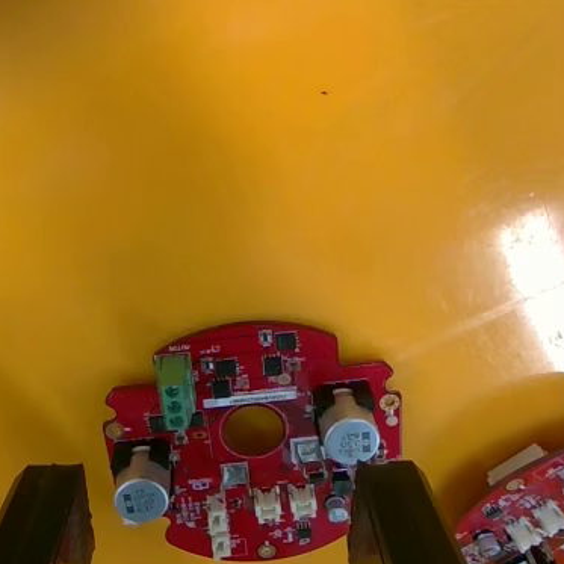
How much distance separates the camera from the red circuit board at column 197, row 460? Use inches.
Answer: about 7.3 inches
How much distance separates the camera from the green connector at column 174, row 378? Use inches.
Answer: about 6.5 inches
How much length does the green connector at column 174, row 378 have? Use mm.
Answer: about 21 millimetres
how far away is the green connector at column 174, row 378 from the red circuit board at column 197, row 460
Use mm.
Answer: about 38 millimetres
